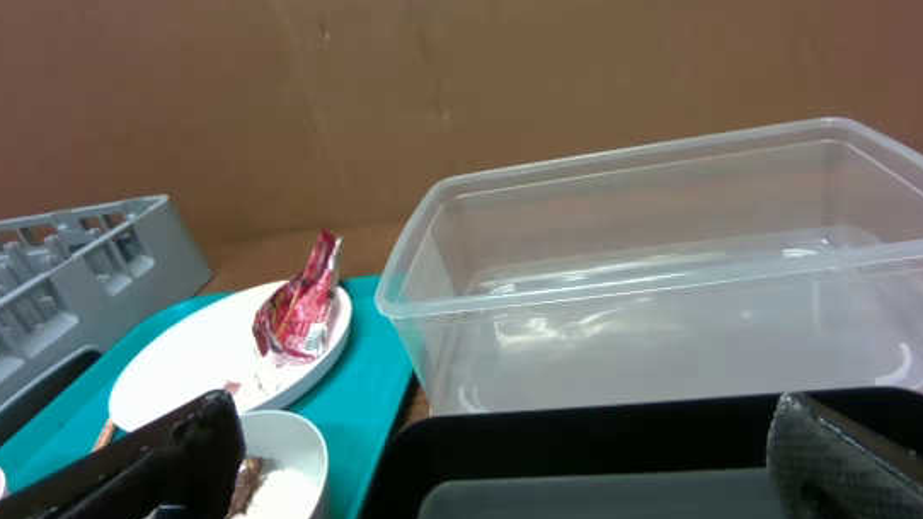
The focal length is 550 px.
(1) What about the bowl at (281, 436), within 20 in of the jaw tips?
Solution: Yes.
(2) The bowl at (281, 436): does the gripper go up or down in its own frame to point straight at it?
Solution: Down.
